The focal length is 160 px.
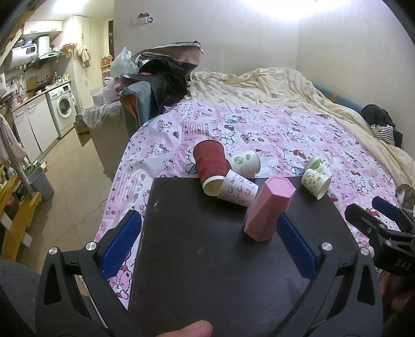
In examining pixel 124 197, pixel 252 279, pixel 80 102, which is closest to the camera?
pixel 252 279

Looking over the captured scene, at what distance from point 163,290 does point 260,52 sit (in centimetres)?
200.8

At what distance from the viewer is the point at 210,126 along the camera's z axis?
2.095 ft

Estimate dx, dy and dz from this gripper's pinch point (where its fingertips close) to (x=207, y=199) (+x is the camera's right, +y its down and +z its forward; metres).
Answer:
(-0.002, 0.041, 0.224)

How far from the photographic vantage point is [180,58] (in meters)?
1.018

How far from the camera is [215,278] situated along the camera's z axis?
8.59 inches

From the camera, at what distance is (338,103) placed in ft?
2.994

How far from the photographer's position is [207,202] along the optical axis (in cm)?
35.1

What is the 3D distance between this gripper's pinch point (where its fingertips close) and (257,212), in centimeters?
15.0

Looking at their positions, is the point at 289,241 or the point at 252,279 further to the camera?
the point at 252,279

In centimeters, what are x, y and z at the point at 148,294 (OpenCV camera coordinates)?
(-9.6, 20.6, 18.1)

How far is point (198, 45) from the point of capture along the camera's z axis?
945mm

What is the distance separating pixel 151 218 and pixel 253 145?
429mm

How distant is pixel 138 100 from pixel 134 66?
0.743m

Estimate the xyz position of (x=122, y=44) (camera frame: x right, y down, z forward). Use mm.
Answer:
(-909, -1280, 1131)

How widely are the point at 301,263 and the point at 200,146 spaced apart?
1.199ft

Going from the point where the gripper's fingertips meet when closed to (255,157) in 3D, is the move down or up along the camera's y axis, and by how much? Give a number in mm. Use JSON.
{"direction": "up", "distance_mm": 58}

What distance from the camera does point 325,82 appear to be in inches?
43.48

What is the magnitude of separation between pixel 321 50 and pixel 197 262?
1.956 m

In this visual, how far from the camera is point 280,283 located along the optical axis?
0.205 m

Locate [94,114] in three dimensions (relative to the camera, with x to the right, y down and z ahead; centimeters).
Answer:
(-58.5, -26.3, 64.4)

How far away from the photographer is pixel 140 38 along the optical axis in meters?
1.143

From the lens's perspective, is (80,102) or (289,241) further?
(80,102)

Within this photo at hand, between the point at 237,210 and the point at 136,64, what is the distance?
130.5 cm

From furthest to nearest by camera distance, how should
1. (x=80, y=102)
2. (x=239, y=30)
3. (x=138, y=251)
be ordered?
1. (x=80, y=102)
2. (x=239, y=30)
3. (x=138, y=251)

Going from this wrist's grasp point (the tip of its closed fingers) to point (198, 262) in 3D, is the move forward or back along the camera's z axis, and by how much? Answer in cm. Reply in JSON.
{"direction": "forward", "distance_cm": 11.0}

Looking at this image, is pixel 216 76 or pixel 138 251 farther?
pixel 216 76
